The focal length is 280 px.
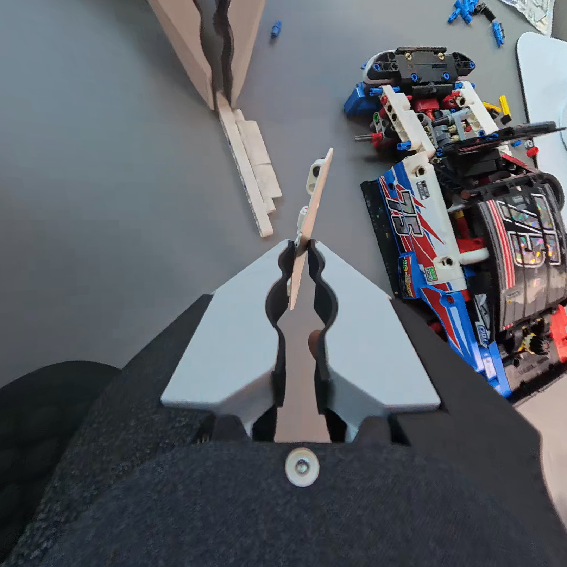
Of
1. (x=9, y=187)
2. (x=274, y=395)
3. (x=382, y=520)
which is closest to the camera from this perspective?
(x=382, y=520)

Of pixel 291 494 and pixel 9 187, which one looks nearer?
pixel 291 494

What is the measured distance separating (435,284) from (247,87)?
19.7 cm

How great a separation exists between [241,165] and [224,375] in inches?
6.36

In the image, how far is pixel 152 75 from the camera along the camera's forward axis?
186mm

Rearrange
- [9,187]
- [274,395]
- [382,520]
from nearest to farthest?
[382,520], [274,395], [9,187]

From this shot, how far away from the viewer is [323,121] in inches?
8.48

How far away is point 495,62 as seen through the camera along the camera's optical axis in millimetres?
268

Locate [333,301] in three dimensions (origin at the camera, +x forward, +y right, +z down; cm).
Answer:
(9.4, 1.7, 0.6)

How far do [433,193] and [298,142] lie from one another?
0.105 m

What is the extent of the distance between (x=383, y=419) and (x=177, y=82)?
0.228m

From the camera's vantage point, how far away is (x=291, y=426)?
197 mm

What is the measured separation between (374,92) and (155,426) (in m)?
0.232

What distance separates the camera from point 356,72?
0.225 metres

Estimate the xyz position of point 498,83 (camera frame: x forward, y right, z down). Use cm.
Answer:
(26.8, 22.5, -20.8)

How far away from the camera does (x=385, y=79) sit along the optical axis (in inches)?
7.80

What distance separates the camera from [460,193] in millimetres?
170

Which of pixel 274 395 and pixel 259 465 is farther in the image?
pixel 274 395

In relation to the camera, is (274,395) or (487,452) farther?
(274,395)

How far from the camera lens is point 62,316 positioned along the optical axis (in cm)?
16.9

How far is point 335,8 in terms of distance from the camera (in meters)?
0.223

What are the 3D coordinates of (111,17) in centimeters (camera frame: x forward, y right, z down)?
(18.1, -10.9, -17.1)

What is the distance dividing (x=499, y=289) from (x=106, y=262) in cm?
23.7
